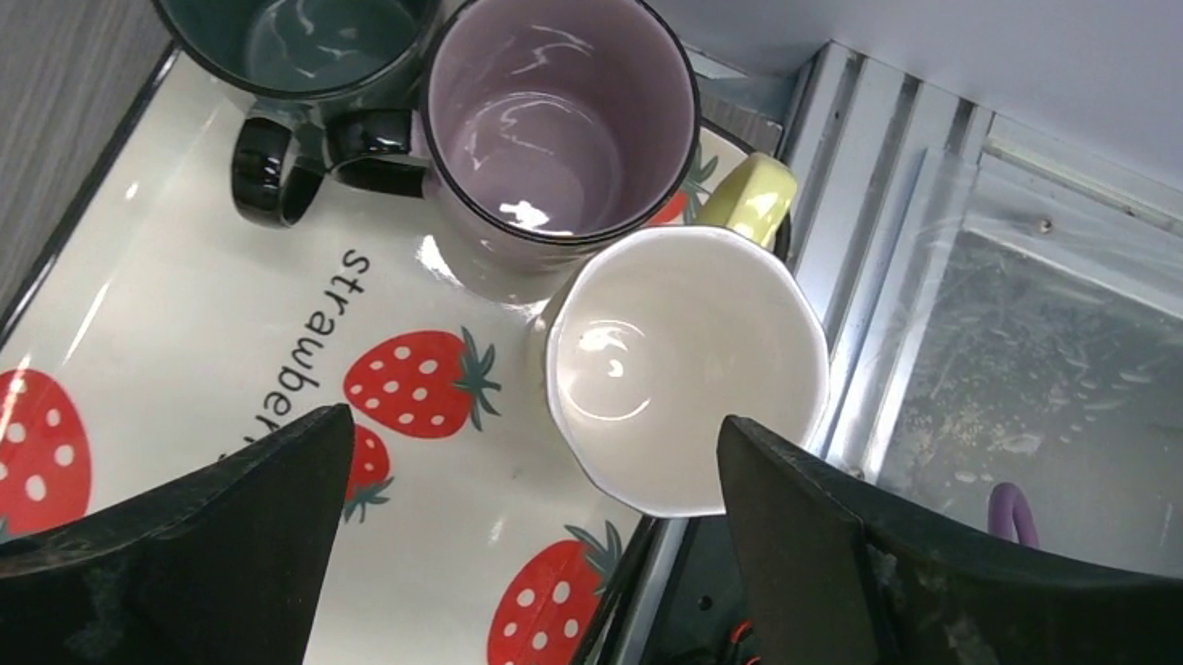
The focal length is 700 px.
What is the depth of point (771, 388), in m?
0.214
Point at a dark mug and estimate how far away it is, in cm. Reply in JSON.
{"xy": [309, 33], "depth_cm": 28.8}
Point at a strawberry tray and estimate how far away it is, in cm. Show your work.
Location: (195, 326)
Edge pixels: (16, 304), (578, 643)
Size in pixels = sqrt((578 - 16)**2 + (643 - 304)**2) = 656 px
True size ~ 26.6 cm
Distance = focal length * true size / size in pixels = 700 * 26.6 / 656 = 28.4 cm
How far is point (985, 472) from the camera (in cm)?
32.7
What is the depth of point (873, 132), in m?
0.328
